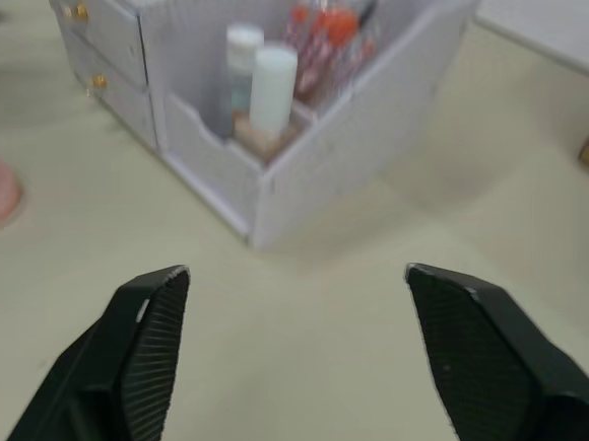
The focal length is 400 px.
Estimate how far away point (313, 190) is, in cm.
27.0
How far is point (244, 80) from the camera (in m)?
0.239
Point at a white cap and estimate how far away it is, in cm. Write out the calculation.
Location: (245, 38)
Edge pixels: (245, 23), (245, 72)
Apparent size = 72 - 23 = 49 px
Physical size ≈ 2.8 cm
Distance from the camera = focal length * physical size / apparent size = 400 * 2.8 / 49 = 22.9 cm
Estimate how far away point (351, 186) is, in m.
0.315
